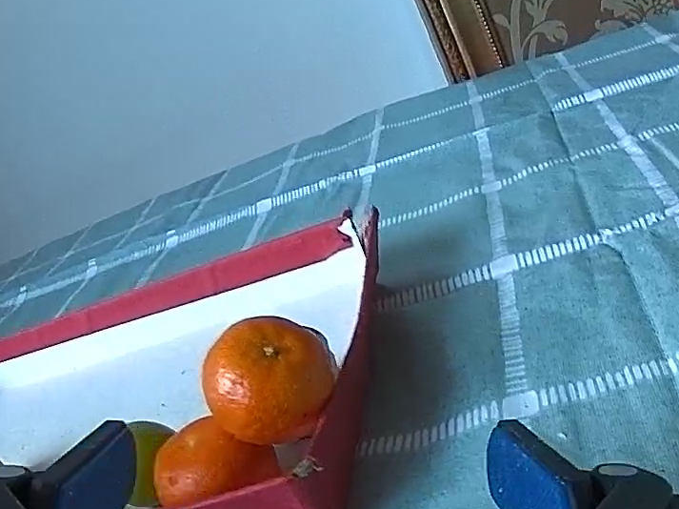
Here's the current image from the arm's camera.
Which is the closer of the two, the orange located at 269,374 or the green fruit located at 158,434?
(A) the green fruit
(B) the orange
(B)
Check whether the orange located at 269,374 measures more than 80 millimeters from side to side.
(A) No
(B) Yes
(A)
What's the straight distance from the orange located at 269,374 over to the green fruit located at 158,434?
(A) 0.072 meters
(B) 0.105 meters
(A)
